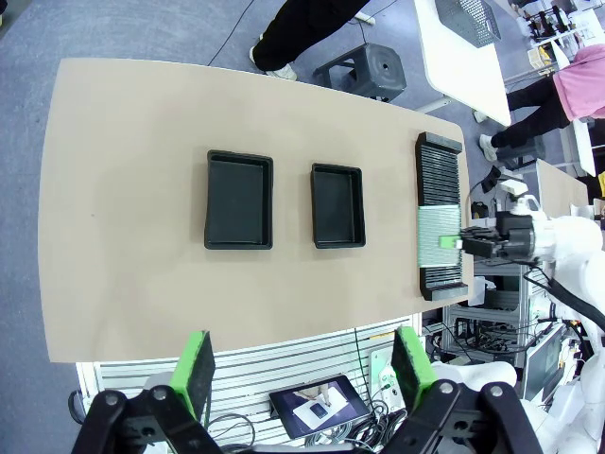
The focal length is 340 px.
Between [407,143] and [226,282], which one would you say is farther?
[407,143]

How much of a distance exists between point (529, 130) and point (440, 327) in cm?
175.7

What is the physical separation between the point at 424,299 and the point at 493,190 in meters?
2.564

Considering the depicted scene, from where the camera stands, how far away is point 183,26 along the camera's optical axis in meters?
1.451

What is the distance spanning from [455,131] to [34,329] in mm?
1827

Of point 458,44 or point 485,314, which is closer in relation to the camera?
point 458,44

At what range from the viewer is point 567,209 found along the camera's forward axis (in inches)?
67.41

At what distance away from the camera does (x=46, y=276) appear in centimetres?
49.2

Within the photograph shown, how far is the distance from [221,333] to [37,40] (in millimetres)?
1621

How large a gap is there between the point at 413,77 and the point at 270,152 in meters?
2.043

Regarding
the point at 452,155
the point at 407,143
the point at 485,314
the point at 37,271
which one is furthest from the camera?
the point at 485,314

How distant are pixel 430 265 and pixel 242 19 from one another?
168.0 centimetres

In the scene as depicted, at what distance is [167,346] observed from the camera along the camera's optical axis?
599 millimetres

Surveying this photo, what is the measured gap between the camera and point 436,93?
240.0 cm

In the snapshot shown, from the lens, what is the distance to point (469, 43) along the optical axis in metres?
1.190

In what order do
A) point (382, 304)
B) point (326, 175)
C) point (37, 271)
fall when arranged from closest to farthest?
point (326, 175)
point (382, 304)
point (37, 271)

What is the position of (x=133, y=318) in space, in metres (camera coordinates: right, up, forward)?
(-0.315, -0.162, 0.571)

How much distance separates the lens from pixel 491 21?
1.144m

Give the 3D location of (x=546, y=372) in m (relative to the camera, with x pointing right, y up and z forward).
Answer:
(1.550, -0.891, 1.639)

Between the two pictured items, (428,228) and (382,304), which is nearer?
(428,228)

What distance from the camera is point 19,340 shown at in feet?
3.436

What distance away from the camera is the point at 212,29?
60.21 inches

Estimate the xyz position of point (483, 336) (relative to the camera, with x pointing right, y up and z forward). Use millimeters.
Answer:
(1268, -732, 2087)
